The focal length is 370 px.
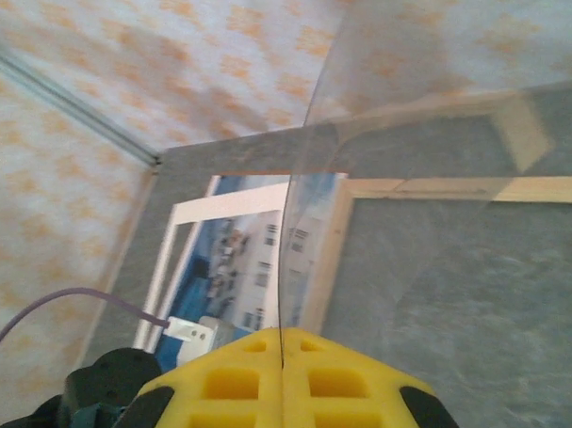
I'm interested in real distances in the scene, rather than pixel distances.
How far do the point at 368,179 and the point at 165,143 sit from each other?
546 millimetres

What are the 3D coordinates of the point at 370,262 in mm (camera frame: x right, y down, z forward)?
(109, 63, 476)

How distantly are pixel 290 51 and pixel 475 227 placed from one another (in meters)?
0.330

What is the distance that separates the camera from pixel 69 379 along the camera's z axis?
0.939 feet

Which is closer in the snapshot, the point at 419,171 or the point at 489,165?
the point at 489,165

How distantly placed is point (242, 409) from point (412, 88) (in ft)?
1.695

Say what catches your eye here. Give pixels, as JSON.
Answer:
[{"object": "clear pane", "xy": [423, 88]}]

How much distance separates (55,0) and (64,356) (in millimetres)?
682

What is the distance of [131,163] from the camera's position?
0.903m

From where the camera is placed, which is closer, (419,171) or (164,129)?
(419,171)

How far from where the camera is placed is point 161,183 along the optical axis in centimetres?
83.7

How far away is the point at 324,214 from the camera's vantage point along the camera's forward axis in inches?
21.23

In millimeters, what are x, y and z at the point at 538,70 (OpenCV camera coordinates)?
(295, -168, 423)

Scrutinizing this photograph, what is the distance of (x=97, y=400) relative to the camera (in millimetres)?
277

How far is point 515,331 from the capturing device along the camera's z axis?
1.200 ft

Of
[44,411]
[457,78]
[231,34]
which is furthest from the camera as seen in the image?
[231,34]

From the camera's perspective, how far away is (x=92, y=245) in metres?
0.830

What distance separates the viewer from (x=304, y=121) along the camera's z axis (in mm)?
640
